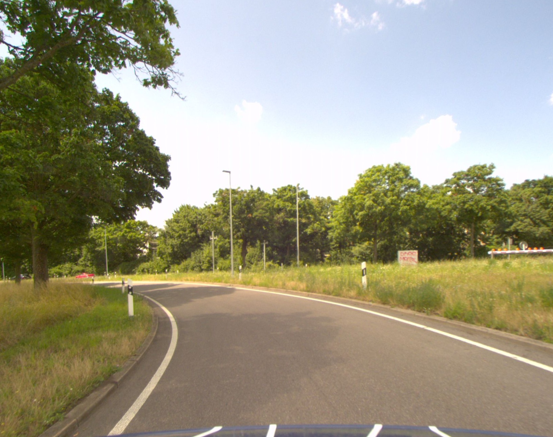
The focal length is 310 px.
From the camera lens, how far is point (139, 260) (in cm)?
6678

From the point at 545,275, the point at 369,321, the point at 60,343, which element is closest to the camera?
the point at 60,343

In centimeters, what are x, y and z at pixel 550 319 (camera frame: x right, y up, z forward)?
(486, -178, 536)

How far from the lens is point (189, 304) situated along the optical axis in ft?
43.7

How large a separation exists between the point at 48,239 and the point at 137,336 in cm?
1152

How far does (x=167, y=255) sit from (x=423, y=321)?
177 feet

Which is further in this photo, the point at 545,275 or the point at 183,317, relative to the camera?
the point at 545,275

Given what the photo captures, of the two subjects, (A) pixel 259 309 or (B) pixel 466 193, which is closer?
(A) pixel 259 309

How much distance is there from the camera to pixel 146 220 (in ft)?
213

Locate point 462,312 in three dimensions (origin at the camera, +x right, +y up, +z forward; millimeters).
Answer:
(4095, -2075, 6650)

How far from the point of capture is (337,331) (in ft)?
22.9

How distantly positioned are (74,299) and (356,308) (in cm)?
1103

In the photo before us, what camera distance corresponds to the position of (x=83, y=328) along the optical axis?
765 centimetres

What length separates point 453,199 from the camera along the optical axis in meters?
40.2

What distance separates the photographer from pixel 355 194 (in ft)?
126

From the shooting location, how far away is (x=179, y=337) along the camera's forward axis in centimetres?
723

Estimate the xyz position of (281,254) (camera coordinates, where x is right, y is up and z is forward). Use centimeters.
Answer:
(64, -532, 4471)

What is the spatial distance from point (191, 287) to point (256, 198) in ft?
34.6

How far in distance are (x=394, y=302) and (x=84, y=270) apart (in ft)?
248

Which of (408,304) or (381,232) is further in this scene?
(381,232)

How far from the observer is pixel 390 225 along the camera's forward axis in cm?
3826

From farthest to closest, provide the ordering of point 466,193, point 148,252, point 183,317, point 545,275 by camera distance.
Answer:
point 148,252, point 466,193, point 545,275, point 183,317

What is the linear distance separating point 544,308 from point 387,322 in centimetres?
304
